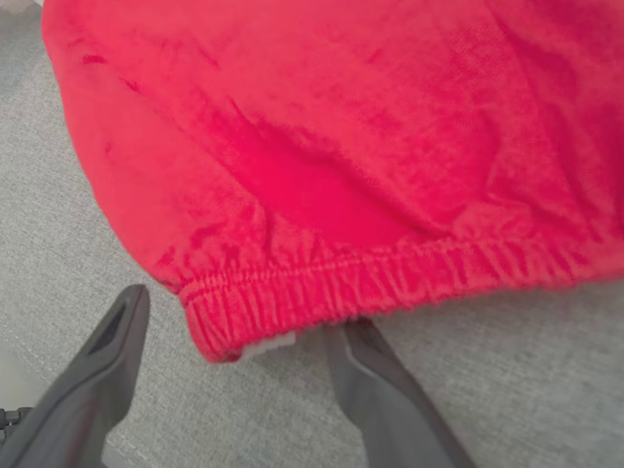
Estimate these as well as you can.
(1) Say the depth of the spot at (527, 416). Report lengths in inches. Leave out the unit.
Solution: 3.7
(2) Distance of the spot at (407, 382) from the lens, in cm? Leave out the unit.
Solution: 8.0
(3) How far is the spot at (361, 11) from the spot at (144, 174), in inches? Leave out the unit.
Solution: 3.2
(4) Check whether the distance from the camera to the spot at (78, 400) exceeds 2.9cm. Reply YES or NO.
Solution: YES
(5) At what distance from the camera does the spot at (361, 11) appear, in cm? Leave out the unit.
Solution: 12.9
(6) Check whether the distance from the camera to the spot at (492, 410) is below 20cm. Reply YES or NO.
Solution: YES
